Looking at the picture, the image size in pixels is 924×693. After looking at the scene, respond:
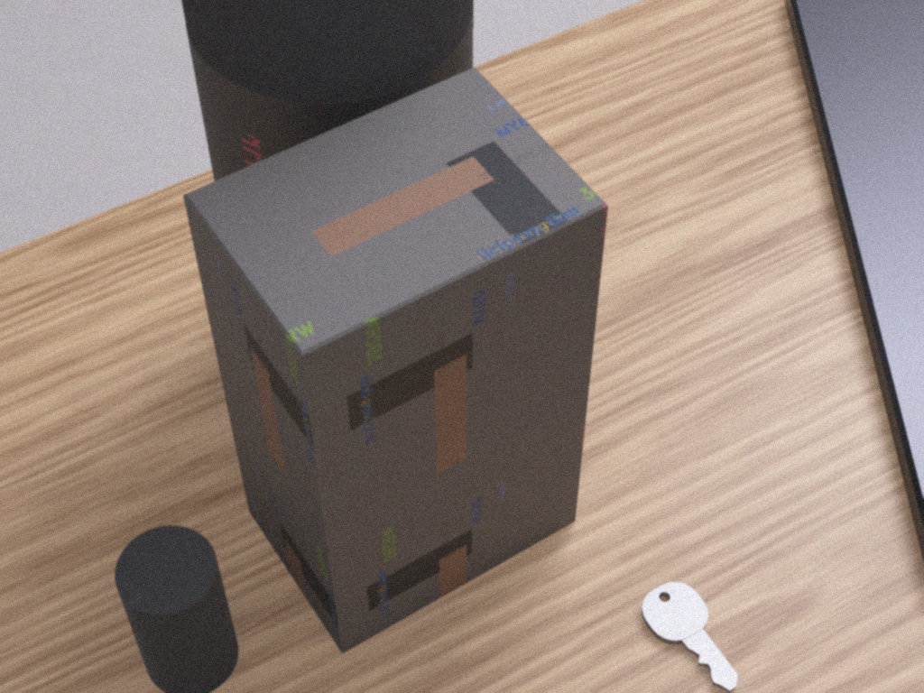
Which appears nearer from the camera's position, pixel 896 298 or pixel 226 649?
pixel 226 649

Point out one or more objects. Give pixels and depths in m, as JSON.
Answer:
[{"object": "key", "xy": [687, 629], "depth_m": 0.510}]

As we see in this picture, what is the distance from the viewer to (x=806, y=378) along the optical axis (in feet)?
1.897

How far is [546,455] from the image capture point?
49.2cm

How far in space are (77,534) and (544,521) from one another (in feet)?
0.532

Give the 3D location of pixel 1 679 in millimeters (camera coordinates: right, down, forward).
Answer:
(-150, 108, 504)

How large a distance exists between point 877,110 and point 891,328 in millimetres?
118

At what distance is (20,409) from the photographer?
1.872 feet

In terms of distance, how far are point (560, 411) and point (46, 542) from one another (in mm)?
190

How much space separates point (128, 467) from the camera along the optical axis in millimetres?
554

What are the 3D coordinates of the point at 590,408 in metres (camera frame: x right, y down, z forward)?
(0.047, 0.023, 0.570)

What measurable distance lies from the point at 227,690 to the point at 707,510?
0.577ft

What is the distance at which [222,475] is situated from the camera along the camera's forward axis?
21.74 inches

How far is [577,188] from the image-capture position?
416mm

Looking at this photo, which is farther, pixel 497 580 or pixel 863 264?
pixel 863 264

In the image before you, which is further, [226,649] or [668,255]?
[668,255]

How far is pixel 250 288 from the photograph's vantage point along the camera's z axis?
1.301 ft

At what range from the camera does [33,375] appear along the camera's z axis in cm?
58.0
